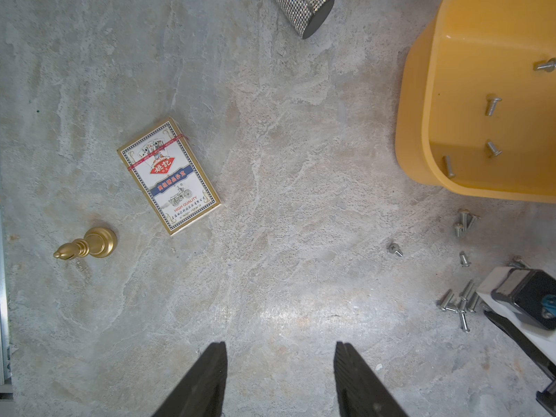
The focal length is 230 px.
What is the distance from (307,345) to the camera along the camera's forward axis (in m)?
0.257

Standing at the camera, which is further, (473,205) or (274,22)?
(473,205)

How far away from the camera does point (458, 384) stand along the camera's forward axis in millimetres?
269

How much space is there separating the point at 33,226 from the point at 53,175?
5.3 cm

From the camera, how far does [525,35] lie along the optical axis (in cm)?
22.7

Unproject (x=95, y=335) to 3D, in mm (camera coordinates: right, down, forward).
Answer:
(-192, 126, 248)

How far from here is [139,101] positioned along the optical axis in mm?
230

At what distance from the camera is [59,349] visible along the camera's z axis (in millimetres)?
248

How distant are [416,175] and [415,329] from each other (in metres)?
0.168

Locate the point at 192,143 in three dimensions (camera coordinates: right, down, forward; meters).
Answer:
(-0.084, -0.059, 0.235)

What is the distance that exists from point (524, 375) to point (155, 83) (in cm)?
51.9

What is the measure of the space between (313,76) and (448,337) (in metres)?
0.312

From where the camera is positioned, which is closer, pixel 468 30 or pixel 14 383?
pixel 468 30

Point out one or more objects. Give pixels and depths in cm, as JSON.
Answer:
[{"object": "card pack", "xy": [169, 176], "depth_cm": 21.9}, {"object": "glittery tube", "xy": [306, 14], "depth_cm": 19.9}]

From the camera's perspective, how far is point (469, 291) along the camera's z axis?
25.6 cm

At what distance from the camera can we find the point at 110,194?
0.236 m

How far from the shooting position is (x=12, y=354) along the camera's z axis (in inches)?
9.69

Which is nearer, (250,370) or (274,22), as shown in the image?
(274,22)
